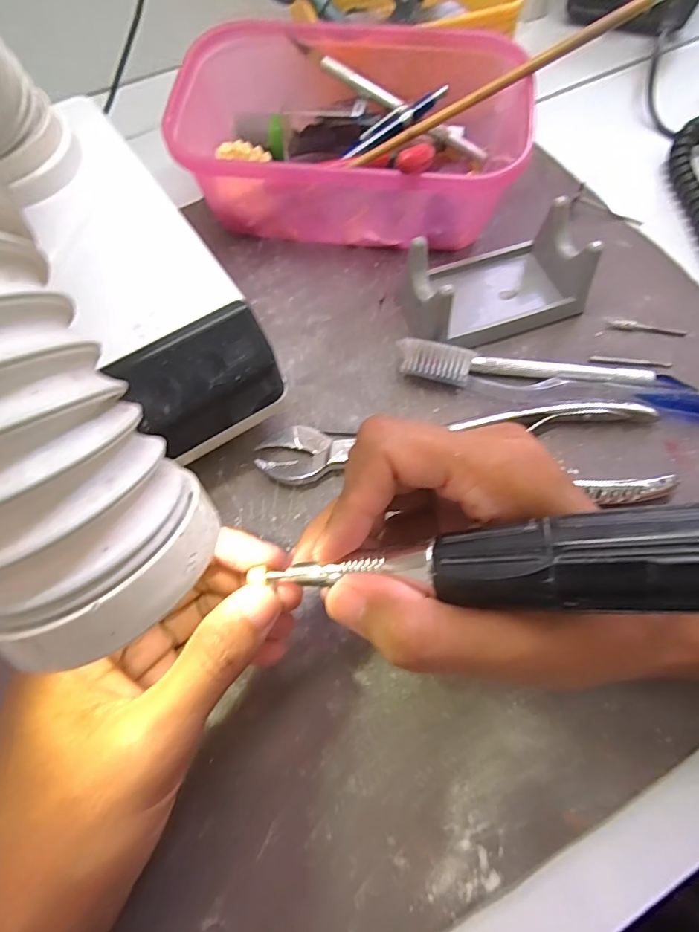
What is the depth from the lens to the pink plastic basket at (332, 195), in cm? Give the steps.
Edges: (160, 127), (532, 143)
Real size across the view ≈ 22.7 cm
Size in the image = √((532 - 160)² + (143 - 127)²) = 372 px
Focal length ≈ 490 px
Distance from the camera = focal length · real size / size in the image = 490 · 22.7 / 372 = 29.9 cm
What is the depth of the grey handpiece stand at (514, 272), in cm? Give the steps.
Edges: (400, 303), (602, 245)
Real size across the view ≈ 11.6 cm
Size in the image = √((602 - 400)² + (303 - 245)²) = 210 px
Distance from the camera = focal length · real size / size in the image = 490 · 11.6 / 210 = 27.1 cm
